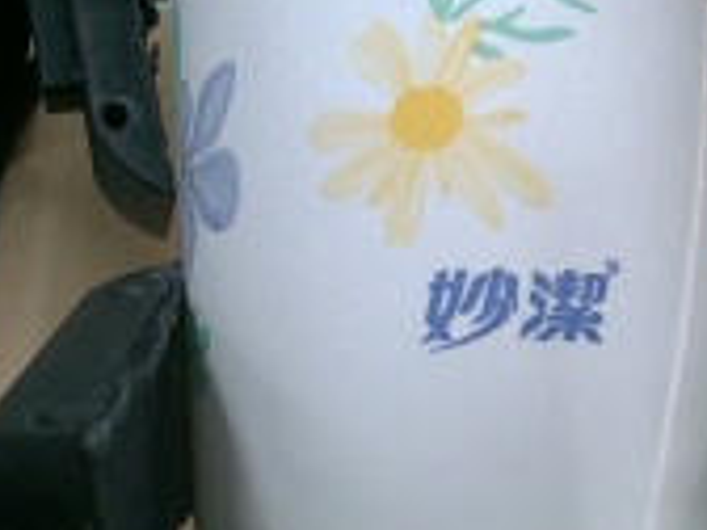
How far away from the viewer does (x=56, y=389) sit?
2.77 inches

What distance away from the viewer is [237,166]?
0.266 feet

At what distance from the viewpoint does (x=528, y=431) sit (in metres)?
0.07

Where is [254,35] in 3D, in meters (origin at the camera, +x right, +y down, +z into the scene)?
(-0.009, -0.020, 0.081)

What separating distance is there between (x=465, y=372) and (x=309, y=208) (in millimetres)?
19

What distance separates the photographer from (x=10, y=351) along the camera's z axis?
316mm

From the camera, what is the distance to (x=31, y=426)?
0.213 ft

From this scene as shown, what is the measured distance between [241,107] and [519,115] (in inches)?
0.96

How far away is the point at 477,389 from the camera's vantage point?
72 millimetres

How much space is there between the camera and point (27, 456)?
0.07 meters

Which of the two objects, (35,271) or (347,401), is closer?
(347,401)

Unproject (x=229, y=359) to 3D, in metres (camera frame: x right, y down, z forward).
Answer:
(-0.011, 0.008, 0.081)

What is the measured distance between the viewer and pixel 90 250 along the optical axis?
13.63 inches

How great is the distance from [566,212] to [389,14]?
2.2cm

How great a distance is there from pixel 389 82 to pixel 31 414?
0.04 m

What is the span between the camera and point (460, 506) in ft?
0.23

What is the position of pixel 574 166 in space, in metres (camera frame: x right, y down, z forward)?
(0.018, -0.008, 0.074)

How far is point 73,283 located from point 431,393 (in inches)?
11.19

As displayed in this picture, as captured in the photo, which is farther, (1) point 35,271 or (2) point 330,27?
(1) point 35,271

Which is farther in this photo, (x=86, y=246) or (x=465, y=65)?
(x=86, y=246)

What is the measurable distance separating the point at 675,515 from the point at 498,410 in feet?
0.06
